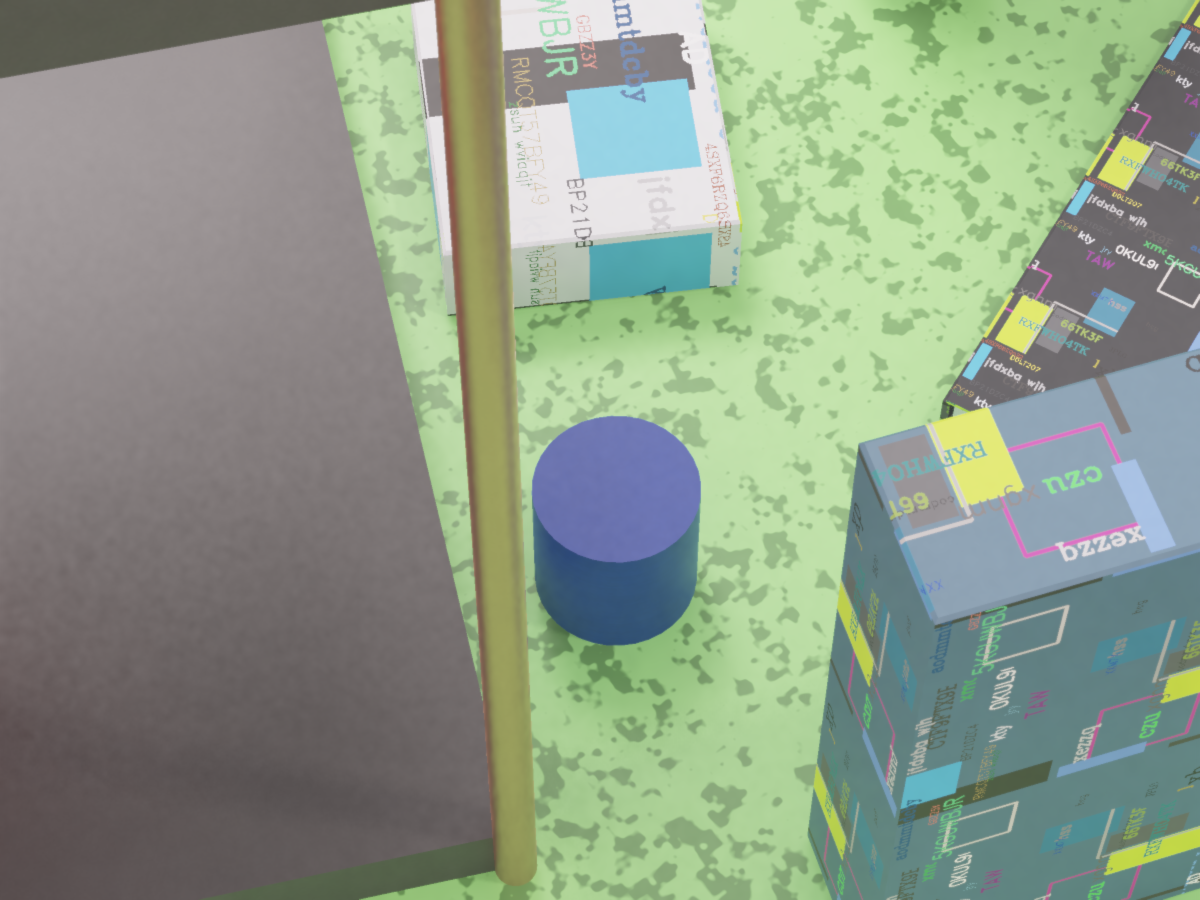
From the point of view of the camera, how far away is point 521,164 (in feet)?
2.60

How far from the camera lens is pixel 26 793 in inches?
28.28

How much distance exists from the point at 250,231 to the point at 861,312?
0.15m

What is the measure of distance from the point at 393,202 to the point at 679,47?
0.08 meters

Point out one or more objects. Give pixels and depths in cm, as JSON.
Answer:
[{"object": "cylinder", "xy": [616, 529], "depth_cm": 72.7}]

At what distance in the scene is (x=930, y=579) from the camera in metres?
0.57

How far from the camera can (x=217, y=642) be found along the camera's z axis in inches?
29.03

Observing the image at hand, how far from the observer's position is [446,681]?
28.83 inches

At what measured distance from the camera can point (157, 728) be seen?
2.383 ft

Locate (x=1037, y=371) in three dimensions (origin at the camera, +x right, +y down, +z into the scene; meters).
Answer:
(0.104, -0.019, 0.778)

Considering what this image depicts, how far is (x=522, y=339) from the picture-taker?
0.80m

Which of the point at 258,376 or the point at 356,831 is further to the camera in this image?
the point at 258,376

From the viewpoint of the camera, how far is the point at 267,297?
785 mm

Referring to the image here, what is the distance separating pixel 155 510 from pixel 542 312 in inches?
4.40

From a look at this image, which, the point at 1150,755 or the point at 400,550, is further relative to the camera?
the point at 400,550

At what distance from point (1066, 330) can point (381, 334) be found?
0.16 meters

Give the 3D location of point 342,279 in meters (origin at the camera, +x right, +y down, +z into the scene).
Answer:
(-0.062, -0.041, 0.788)

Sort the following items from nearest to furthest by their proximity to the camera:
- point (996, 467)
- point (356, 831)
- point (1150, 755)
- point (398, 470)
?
point (996, 467), point (1150, 755), point (356, 831), point (398, 470)
